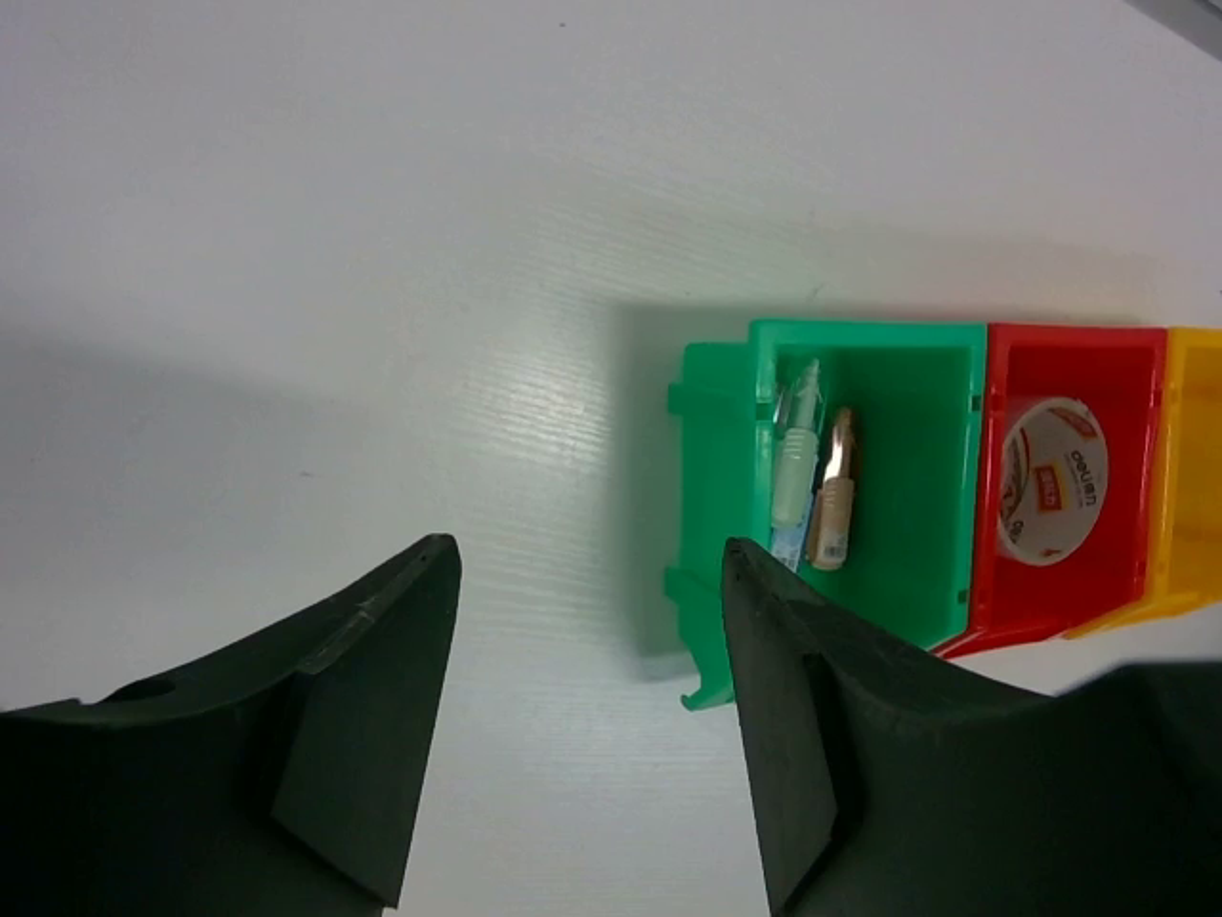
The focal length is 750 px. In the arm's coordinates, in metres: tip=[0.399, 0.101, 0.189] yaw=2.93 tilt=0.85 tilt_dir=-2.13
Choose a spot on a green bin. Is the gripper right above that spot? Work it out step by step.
Green bin: pixel (909, 377)
Spot straight below the gripper: (445, 467)
Offset right in the image ≈ 0.203 m
Offset up in the image ≈ 0.039 m
Image right, in the arm's axes = (cos(yaw), sin(yaw)) = (cos(2.93), sin(2.93)) = (-0.978, 0.210)
Image up, in the arm's axes = (-sin(yaw), cos(yaw)) = (-0.210, -0.978)
Move = offset right × image right + offset up × image up = 0.203 × (-0.978, 0.210) + 0.039 × (-0.210, -0.978) = (-0.207, 0.004) m
New position = tip + move = (0.399, 0.101) + (-0.207, 0.004) = (0.192, 0.105) m
Distance to move = √((-0.207)² + 0.004²) = 0.207 m
Lined up (within 0.02 m)? 0.207 ≥ 0.02, so no
